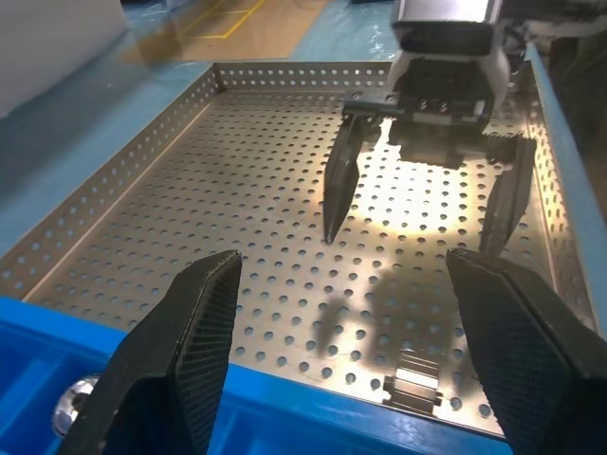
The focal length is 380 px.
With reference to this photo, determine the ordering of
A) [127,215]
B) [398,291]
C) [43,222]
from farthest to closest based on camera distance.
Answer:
[127,215], [43,222], [398,291]

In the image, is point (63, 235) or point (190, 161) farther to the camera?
point (190, 161)

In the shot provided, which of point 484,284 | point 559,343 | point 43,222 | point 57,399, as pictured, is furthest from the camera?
point 43,222

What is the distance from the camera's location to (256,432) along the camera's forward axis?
0.612 ft

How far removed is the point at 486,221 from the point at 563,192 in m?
0.127

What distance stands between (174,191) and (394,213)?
0.730 feet

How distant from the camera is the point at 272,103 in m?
0.493

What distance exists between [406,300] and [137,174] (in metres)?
0.318

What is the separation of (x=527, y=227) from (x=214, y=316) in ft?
0.919

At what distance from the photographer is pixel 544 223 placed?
0.284 meters

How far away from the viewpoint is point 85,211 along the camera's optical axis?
35.2 cm

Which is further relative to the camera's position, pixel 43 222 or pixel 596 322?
pixel 43 222

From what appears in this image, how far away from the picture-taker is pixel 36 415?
20.0cm

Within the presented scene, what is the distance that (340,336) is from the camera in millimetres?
242

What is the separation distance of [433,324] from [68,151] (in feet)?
1.565

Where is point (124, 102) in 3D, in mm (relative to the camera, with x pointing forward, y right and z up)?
(551, -269, 193)

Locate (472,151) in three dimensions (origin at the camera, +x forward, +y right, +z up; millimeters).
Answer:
(210, 96, 45)

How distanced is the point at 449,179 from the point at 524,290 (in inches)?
11.32

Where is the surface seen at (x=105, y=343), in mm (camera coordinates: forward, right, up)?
(196, -105, -60)

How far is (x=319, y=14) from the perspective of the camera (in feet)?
2.388

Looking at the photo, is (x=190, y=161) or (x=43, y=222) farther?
(x=190, y=161)

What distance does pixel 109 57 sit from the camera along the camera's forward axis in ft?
2.325

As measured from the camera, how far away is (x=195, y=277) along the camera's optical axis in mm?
82
